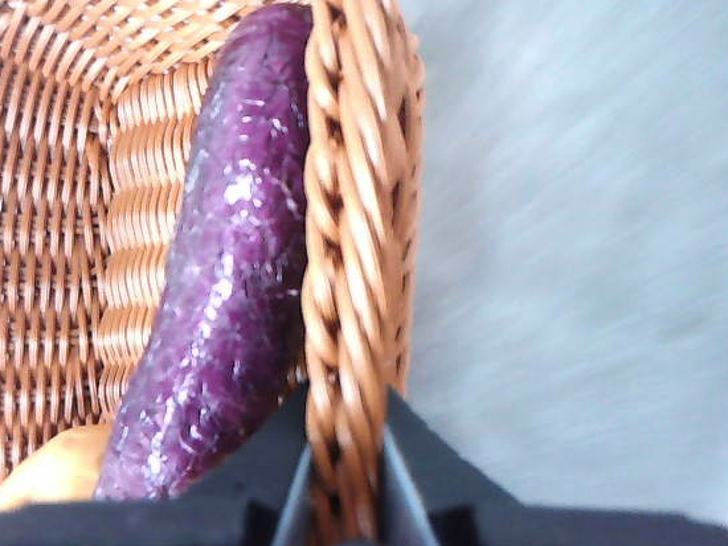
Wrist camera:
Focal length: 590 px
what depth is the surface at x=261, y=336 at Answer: Roughly 4.6 inches
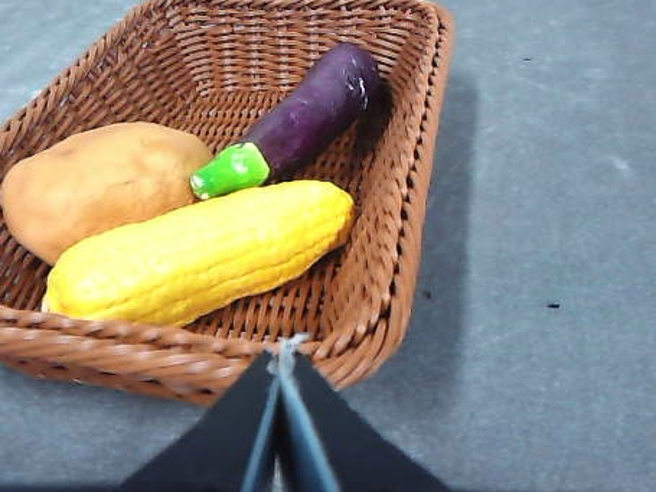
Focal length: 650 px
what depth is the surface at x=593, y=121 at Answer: Roughly 15.6 inches
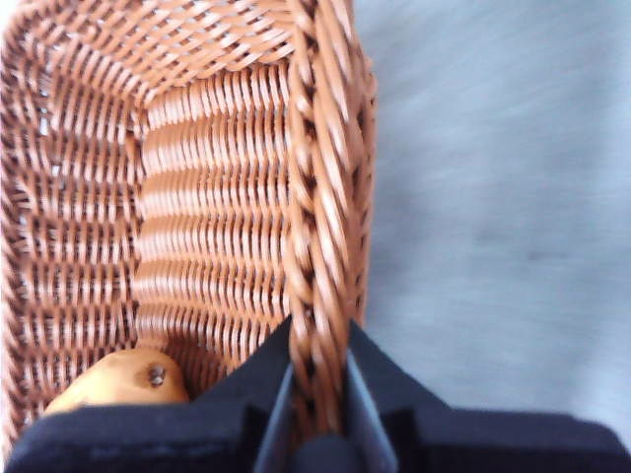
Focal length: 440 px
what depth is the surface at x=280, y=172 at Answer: Roughly 7.1 inches
